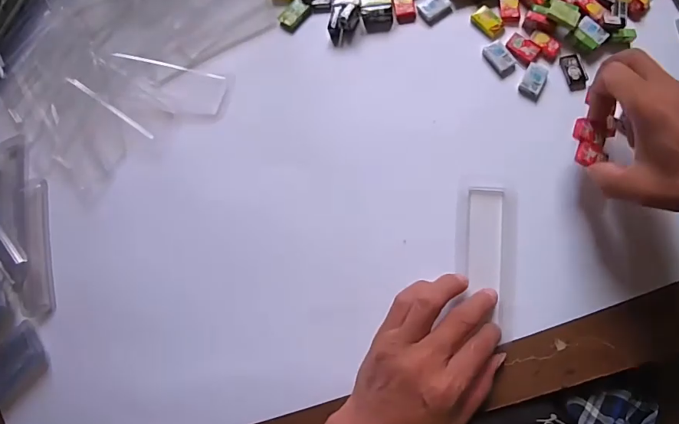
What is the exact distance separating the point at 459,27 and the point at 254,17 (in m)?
0.18

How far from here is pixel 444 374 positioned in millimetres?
294

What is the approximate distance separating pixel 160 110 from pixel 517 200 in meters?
0.32

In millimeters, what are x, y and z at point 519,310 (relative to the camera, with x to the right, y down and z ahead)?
(140, 75, 343)

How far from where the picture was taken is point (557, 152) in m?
0.35

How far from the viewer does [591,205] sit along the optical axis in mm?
340

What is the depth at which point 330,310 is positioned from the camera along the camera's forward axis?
37.6 cm

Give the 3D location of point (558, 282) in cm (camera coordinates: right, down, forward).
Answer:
(17.0, 5.1, 33.9)

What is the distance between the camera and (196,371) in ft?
1.28

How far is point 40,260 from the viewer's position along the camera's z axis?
422 mm

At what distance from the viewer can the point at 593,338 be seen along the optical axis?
0.34m

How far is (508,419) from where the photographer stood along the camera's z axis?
13.37 inches

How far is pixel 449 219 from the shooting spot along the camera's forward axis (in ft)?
1.18

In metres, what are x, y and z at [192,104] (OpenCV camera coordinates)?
(-0.134, -0.100, 0.407)

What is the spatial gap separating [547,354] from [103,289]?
1.341 feet
